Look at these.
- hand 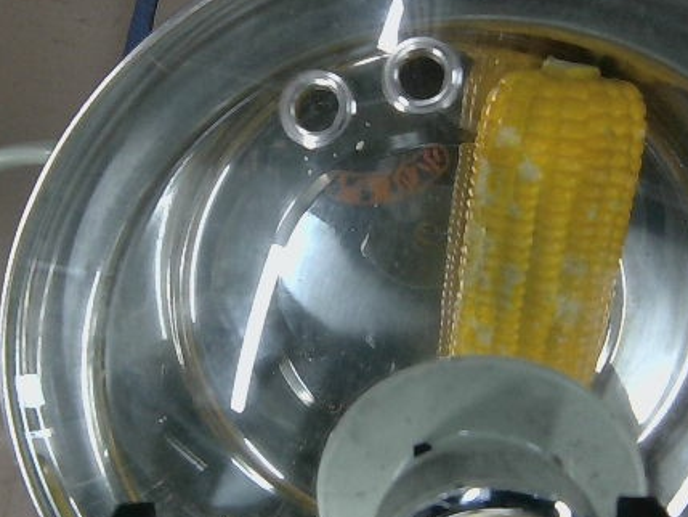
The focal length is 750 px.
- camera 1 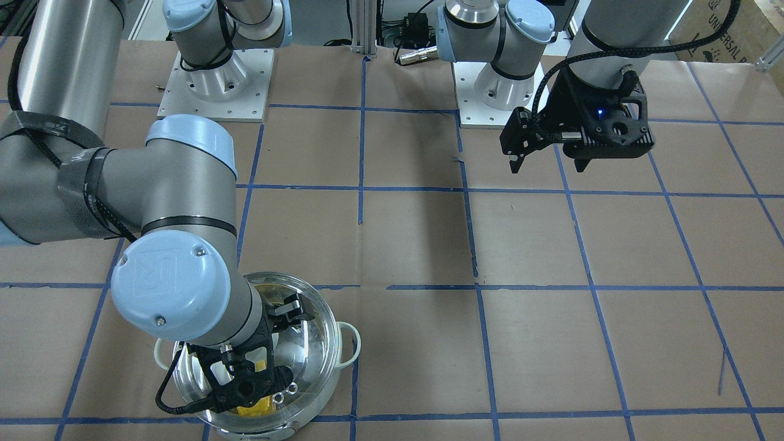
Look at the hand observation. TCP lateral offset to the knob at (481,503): Right by 1.7 centimeters.
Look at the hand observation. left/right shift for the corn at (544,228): Right by 5.2 centimeters.
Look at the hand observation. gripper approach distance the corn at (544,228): 6.4 centimeters.
